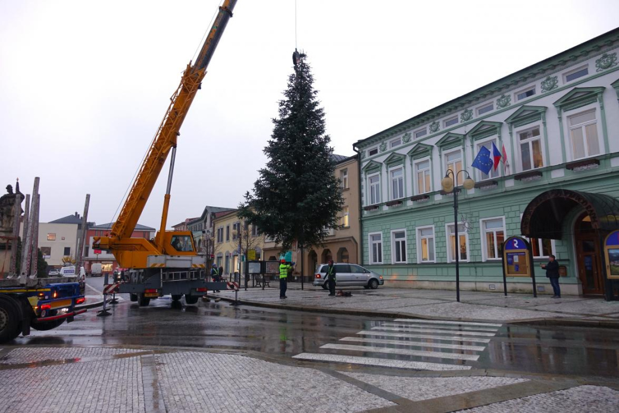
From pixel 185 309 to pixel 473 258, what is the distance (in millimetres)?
14482

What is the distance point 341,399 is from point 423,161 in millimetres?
23064

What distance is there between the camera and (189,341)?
30.2 feet

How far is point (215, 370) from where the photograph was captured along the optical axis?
6078 mm

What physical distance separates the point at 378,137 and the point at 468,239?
33.3 ft

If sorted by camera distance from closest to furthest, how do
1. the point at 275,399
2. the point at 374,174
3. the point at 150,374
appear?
the point at 275,399
the point at 150,374
the point at 374,174

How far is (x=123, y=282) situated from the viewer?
53.6 ft

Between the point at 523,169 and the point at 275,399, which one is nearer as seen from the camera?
the point at 275,399

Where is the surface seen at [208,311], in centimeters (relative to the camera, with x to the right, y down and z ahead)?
(-371, 385, 1592)

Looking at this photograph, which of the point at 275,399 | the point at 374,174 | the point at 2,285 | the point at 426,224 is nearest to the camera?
the point at 275,399

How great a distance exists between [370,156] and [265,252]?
74.9 ft

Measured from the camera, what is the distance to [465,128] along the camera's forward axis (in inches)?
932

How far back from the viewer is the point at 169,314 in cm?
1480

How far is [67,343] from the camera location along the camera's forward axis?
29.9 feet

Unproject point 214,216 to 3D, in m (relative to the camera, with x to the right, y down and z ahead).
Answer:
(-13.62, 1.37, 62.50)

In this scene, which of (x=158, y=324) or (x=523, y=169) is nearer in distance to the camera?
(x=158, y=324)

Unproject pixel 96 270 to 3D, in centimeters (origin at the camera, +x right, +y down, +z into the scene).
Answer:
(-3771, 1125, 7700)

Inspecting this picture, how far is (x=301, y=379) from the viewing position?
5.53 metres

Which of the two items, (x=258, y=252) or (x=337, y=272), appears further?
(x=258, y=252)

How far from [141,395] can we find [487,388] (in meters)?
4.02

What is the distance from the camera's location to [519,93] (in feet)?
69.1

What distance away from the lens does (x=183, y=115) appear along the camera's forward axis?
1725 cm

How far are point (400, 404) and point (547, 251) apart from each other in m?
17.6
